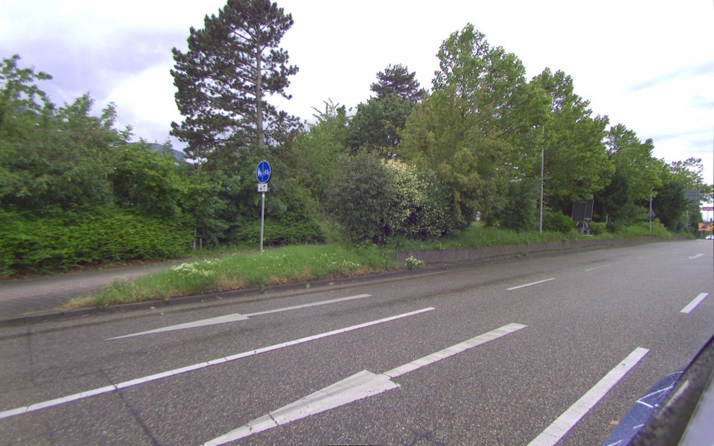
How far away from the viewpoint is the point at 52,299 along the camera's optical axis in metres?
6.71

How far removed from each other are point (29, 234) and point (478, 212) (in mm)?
16795

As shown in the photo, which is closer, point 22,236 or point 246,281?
point 246,281

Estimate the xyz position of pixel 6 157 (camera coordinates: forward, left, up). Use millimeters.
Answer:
(9874, 9256, 1570)

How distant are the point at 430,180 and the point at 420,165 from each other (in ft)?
5.37

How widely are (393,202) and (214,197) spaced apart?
7.75 metres

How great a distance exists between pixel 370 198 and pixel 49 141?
1078cm

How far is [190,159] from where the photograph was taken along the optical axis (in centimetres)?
2058

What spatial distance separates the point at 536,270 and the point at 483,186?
12.6 feet

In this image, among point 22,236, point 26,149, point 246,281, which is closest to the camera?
point 246,281

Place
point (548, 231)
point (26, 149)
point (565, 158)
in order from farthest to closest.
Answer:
1. point (565, 158)
2. point (548, 231)
3. point (26, 149)

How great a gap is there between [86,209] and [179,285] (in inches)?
239

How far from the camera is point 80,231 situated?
35.2 feet

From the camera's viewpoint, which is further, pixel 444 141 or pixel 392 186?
pixel 444 141

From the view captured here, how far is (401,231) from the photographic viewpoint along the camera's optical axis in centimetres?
1399

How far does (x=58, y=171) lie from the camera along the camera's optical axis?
409 inches

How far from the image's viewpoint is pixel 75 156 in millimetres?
11294

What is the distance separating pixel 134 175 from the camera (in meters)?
12.5

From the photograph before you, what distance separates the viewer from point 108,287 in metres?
6.78

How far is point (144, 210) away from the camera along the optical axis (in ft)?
42.9

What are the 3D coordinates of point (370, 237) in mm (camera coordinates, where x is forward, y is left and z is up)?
(14176, -691, -700)

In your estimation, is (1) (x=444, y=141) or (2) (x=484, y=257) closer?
(2) (x=484, y=257)

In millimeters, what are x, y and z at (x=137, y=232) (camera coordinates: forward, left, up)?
(12327, 7179, -457)
